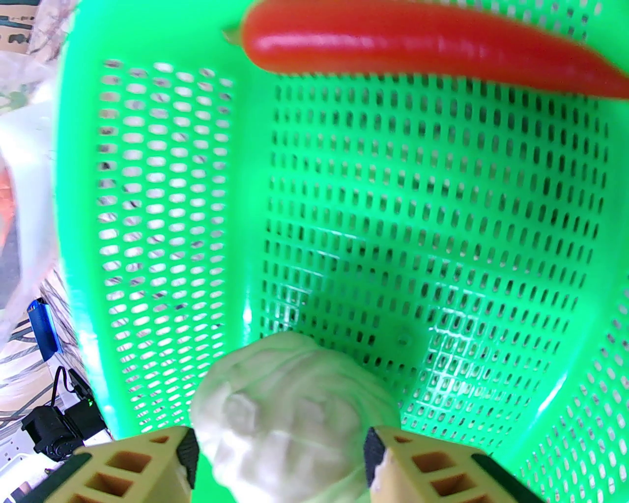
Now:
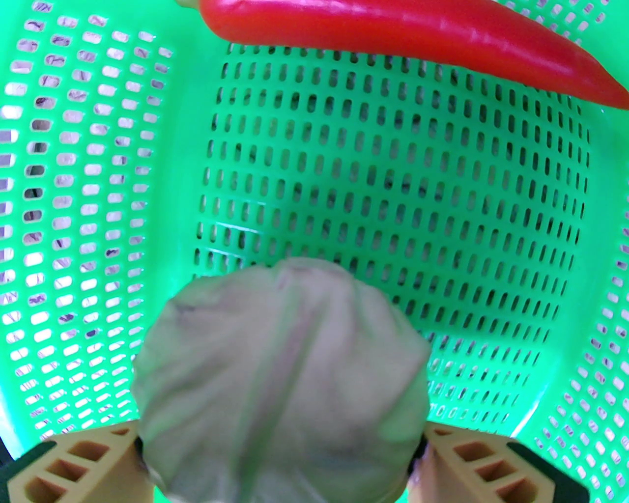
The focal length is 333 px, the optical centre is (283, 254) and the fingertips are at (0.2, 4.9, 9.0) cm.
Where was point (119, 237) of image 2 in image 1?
[203, 232]
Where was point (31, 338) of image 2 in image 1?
[129, 311]
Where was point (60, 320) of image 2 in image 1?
[153, 297]
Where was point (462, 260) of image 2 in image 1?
[482, 252]
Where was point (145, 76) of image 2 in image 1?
[212, 105]
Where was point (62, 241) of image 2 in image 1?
[156, 237]
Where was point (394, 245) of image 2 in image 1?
[422, 239]
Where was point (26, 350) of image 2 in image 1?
[124, 320]
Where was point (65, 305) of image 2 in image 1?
[158, 285]
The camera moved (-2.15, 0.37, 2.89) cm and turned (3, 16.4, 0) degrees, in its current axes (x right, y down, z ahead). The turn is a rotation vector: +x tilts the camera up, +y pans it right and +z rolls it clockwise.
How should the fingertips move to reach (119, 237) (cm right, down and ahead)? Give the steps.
In image 1: (203, 232)
Lens distortion: too large to triangulate
Depth by eye ≈ 11.9 cm
Right of the camera ≈ -6.5 cm
Down from the camera ≈ -0.7 cm
From the fingertips = (right, down, depth) - fingertips = (-6.5, -0.7, 11.9) - (0.2, 4.9, 9.0) = (-6.7, -5.6, 2.9) cm
Would the fingertips close on that exact spot? no
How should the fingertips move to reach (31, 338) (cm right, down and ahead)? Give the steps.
In image 1: (129, 311)
Lens distortion: too large to triangulate
Depth by eye ≈ 8.7 cm
Right of the camera ≈ -8.9 cm
Down from the camera ≈ 3.0 cm
From the fingertips = (right, down, depth) - fingertips = (-8.9, 3.0, 8.7) - (0.2, 4.9, 9.0) = (-9.1, -1.9, -0.3) cm
Would the fingertips close on that exact spot? no
